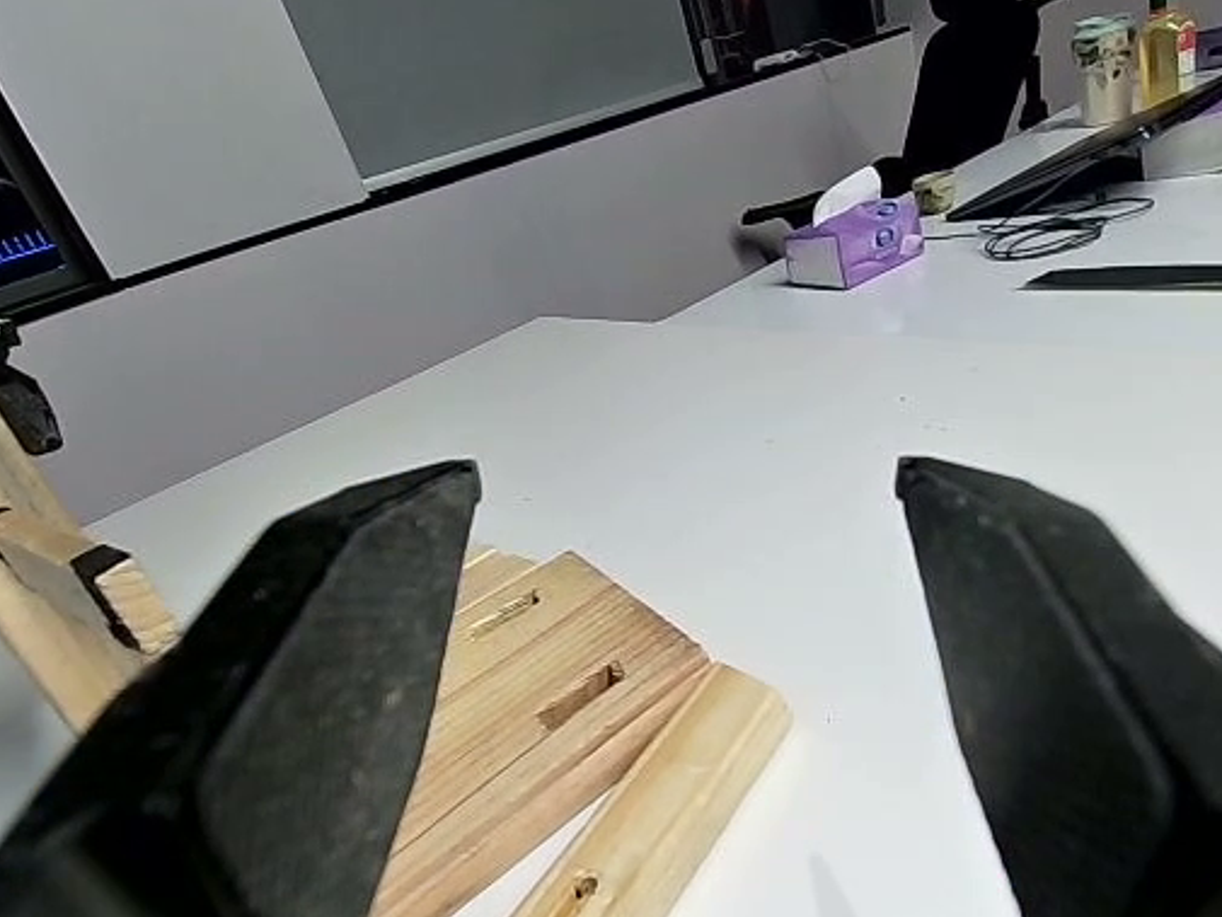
Query: I'm wondering whether the purple tissue box at [862, 243] is less wide than 20cm.
Result: yes
Query: Length of the purple tissue box at [862, 243] (longest side)? In cm, please. Number only.
Result: 14.1
Query: Give me the range from the camera to the purple tissue box at [862, 243]. In cm, please. Number only.
Result: 74.0
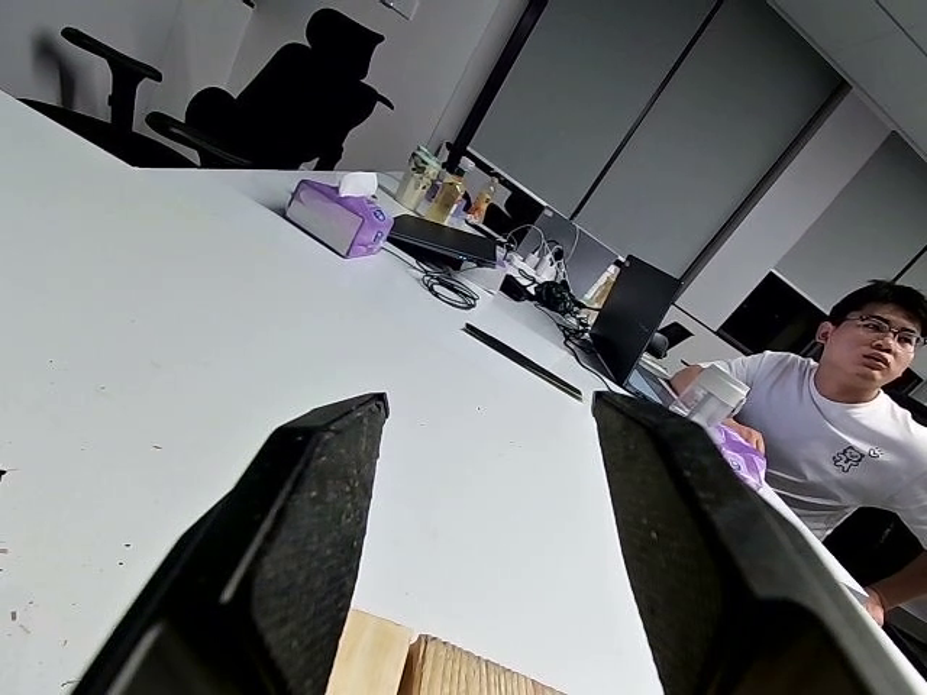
Query: I'm wondering whether the tissue box at [352, 225] is less wide than 10cm.
Result: yes
Query: Give me the range from the camera to the tissue box at [352, 225]. In cm, please. Number only.
Result: 54.1
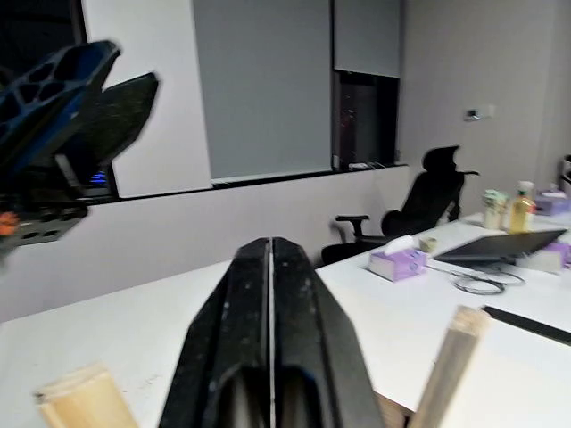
Query: Give me the range from the camera to the purple tissue box at [407, 263]. In cm, please. Number only.
Result: 70.3
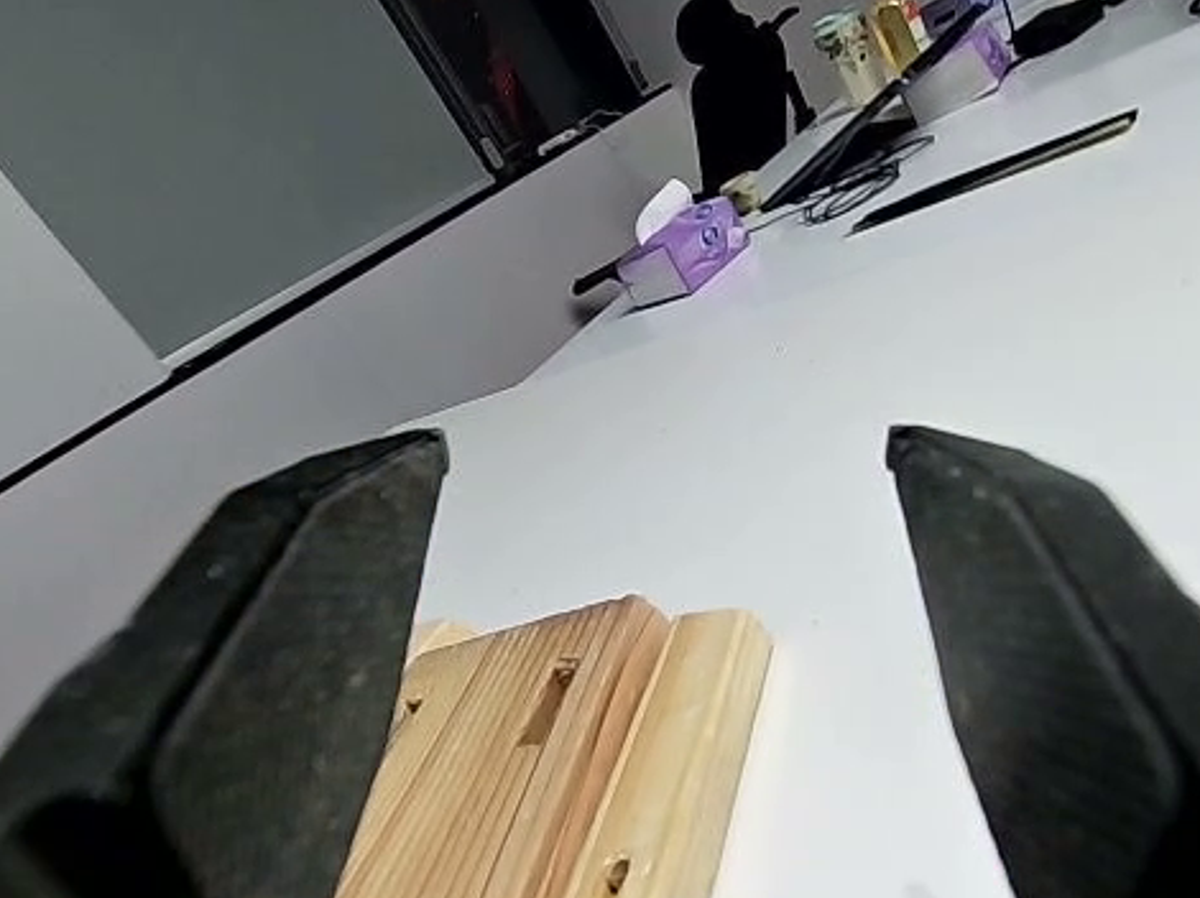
Query: Give me the range from the camera to the purple tissue box at [698, 243]. In cm, please. Number only.
Result: 78.8
